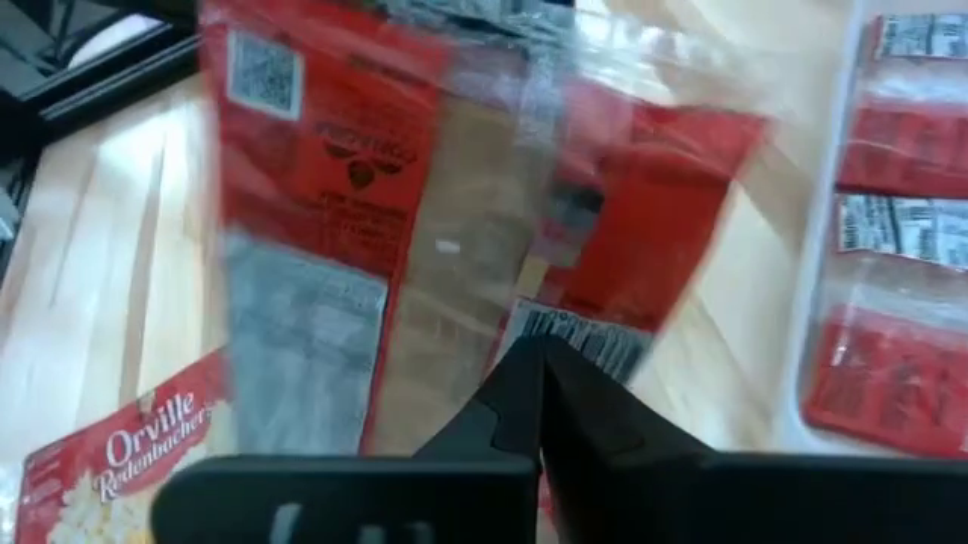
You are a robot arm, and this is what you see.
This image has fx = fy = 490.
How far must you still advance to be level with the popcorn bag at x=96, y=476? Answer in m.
0.099 m

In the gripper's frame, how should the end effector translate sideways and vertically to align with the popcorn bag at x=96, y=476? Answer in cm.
Left: 21.1 cm / down: 12.7 cm

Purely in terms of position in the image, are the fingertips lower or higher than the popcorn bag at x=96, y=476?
Higher

